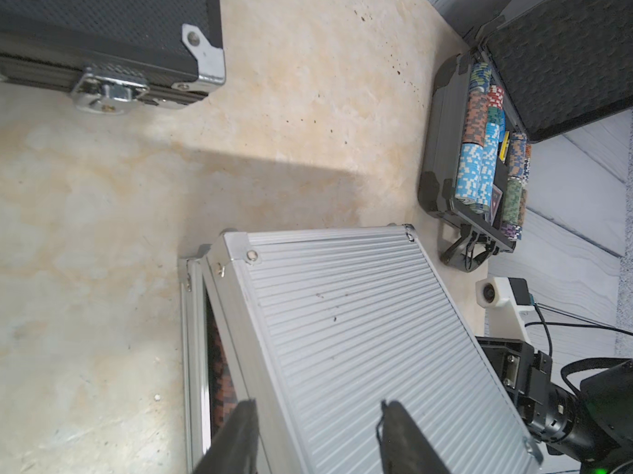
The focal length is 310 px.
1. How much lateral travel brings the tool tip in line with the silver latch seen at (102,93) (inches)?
Left: 3.6 inches
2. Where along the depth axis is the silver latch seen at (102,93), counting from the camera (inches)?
5.6 inches
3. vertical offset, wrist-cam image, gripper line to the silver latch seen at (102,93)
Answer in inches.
Up: 2.9 inches
